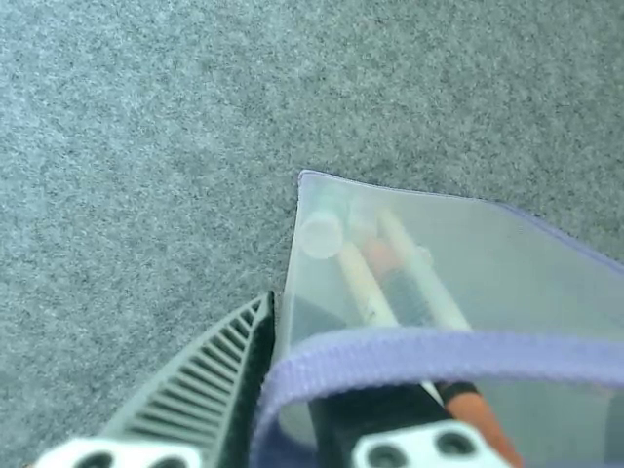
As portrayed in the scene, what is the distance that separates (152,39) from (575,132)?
0.299 m

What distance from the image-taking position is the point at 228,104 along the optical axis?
27.0 centimetres

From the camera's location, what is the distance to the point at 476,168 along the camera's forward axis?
306 millimetres

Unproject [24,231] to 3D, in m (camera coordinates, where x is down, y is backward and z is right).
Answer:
(-0.001, -0.242, -0.157)

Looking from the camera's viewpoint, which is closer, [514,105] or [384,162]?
[384,162]

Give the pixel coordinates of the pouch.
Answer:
[517,284]

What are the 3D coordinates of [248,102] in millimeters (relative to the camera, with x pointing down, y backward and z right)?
(-81, -273, -39)

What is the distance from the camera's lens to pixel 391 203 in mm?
274

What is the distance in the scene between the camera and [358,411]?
3.44 inches

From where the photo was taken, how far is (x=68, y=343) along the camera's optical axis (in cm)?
24.3

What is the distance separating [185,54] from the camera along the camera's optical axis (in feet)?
0.874

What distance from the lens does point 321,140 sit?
0.282m

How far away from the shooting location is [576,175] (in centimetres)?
32.4

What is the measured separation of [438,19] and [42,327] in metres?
0.313

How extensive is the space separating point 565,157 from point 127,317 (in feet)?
1.038

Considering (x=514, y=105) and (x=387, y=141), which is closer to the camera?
(x=387, y=141)

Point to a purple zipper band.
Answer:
(439, 349)

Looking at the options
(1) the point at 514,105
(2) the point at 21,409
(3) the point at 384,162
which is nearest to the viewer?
(2) the point at 21,409

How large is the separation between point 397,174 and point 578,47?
18.0cm
